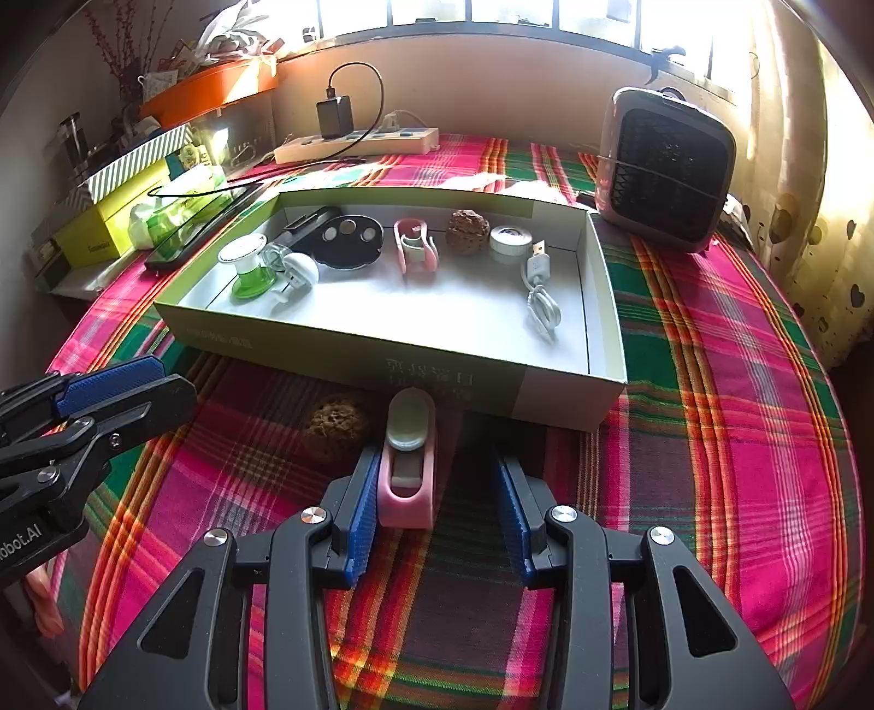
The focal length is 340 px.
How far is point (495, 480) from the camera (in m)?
0.112
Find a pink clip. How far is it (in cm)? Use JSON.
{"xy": [399, 511], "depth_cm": 9.9}
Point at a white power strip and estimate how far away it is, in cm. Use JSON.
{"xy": [420, 141], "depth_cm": 36.8}
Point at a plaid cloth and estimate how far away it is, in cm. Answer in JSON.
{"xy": [438, 605], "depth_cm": 9.3}
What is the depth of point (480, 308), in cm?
18.0
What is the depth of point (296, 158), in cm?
41.6
